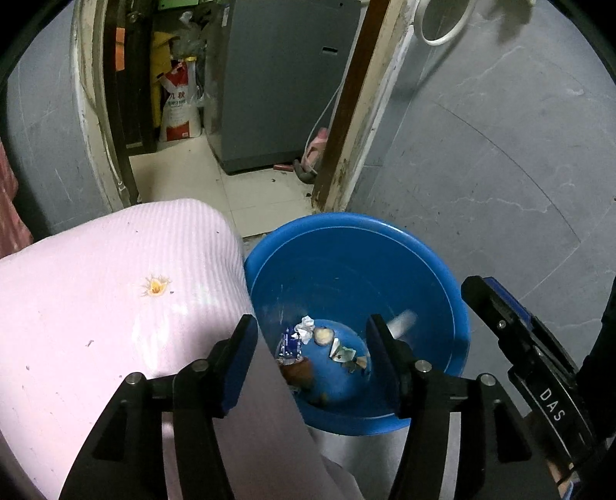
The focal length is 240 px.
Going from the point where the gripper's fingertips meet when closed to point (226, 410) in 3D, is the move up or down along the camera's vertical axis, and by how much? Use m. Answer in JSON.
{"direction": "down", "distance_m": 0.017}

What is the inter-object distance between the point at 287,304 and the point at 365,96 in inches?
23.40

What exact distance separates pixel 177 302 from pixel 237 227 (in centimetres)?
74.6

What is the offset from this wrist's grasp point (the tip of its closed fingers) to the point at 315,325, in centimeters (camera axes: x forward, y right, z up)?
(34.9, 1.3, -10.5)

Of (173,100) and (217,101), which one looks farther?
(173,100)

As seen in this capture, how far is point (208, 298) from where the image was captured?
0.384 feet

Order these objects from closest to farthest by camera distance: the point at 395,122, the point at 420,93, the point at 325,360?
1. the point at 325,360
2. the point at 420,93
3. the point at 395,122

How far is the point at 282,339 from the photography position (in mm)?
452

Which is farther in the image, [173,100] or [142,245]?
[173,100]

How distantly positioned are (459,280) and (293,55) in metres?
0.943

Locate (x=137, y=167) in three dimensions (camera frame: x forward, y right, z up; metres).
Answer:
(0.931, -0.904, 0.484)

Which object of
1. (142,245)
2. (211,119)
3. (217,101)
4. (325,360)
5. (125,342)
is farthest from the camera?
(211,119)

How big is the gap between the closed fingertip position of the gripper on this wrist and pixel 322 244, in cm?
20.7

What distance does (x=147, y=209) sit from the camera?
151 mm

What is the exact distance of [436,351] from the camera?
0.248 meters

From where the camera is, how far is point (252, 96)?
0.704 metres

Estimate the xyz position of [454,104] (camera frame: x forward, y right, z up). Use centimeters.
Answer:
(43.2, 37.9, 40.7)

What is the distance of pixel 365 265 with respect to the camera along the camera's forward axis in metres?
0.361

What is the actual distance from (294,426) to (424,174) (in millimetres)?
701

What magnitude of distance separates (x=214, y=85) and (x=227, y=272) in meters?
1.005

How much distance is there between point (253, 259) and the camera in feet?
0.831

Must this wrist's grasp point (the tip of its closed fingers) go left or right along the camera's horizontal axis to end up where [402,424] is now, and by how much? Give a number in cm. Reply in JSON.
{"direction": "right", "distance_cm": 8.2}

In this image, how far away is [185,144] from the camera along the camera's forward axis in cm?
109.3

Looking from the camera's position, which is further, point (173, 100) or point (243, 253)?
point (173, 100)

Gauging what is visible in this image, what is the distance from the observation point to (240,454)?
7.2 cm

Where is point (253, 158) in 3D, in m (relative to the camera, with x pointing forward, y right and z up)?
(0.963, -0.248, 0.446)

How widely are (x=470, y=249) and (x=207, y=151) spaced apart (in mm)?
1241
